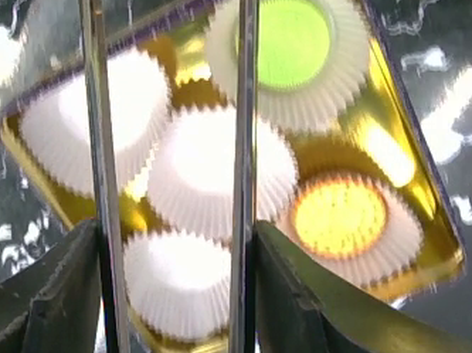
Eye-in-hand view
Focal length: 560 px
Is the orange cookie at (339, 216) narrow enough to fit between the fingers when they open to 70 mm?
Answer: yes
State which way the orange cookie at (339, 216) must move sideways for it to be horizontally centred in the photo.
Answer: left
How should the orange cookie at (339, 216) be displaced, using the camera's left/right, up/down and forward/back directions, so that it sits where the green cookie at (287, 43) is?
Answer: 33 mm left, 85 mm up, 30 mm back
